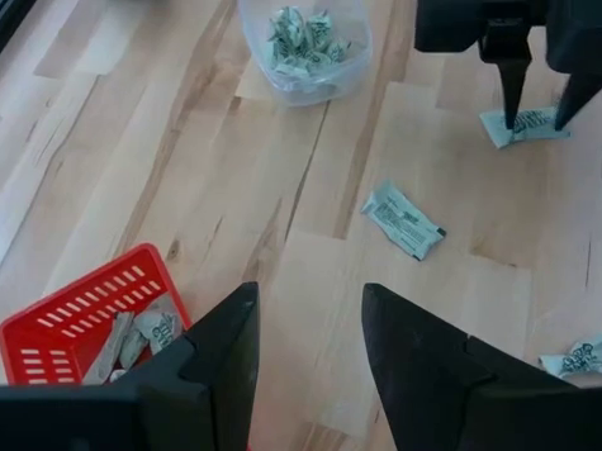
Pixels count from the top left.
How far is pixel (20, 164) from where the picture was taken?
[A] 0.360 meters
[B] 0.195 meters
A
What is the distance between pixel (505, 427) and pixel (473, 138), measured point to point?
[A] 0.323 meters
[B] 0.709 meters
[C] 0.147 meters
A
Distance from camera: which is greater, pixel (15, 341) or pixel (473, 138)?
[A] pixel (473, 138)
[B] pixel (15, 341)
A
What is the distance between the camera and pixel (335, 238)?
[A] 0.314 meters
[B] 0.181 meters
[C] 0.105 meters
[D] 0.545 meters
A
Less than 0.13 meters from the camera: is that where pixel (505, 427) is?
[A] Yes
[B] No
A
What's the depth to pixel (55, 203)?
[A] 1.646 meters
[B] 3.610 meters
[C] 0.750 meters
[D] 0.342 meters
D
